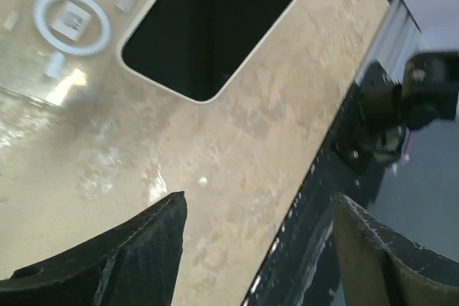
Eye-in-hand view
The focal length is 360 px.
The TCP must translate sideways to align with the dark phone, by 2.0 centimetres to the left.
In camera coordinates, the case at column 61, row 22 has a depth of 29.7 centimetres.
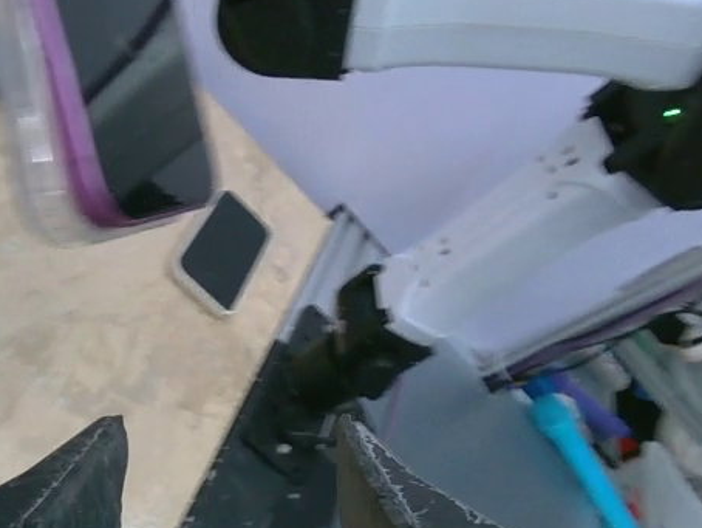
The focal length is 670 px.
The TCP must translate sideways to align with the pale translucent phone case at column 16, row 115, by 4.3 centimetres to the left.
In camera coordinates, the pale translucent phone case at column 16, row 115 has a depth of 13.5 centimetres.
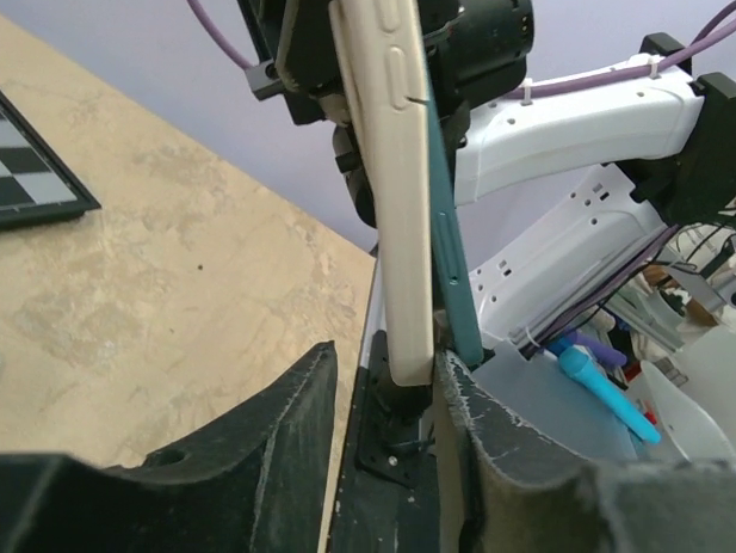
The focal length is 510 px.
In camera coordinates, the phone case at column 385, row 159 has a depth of 11.6 centimetres.
